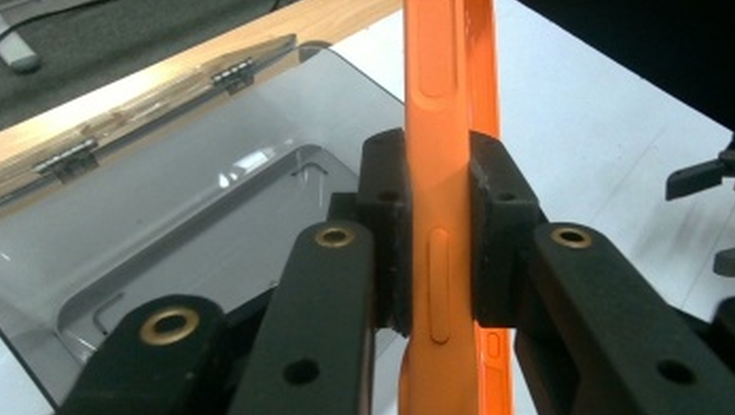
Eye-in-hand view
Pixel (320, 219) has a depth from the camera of 350 millimetres.
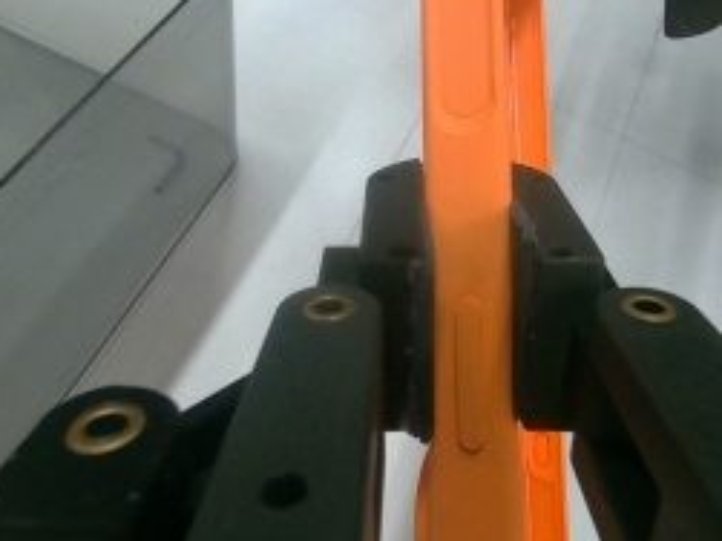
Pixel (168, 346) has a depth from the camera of 221 millimetres.
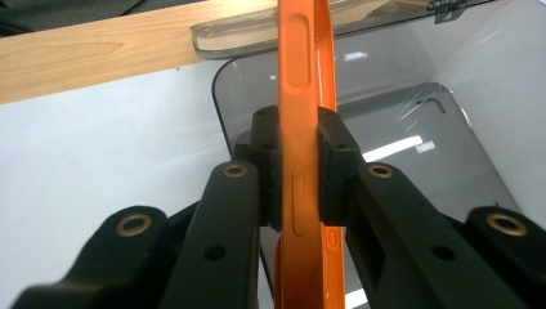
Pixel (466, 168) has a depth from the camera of 250 millimetres.
